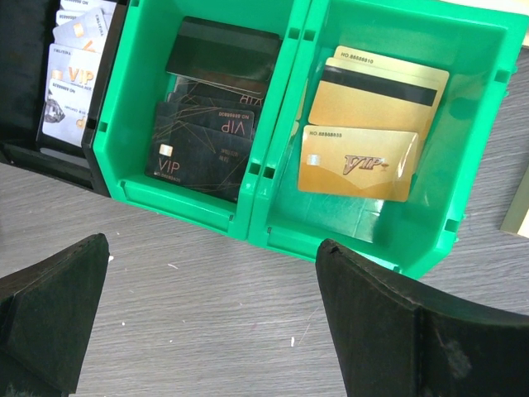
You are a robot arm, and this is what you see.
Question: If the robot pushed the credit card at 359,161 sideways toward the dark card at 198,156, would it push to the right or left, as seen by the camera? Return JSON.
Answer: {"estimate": "left"}

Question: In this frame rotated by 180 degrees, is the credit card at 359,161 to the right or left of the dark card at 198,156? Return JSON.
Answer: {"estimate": "left"}

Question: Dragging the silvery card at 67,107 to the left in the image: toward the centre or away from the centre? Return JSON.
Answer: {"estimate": "away from the centre"}

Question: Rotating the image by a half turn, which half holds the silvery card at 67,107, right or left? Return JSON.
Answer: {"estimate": "right"}

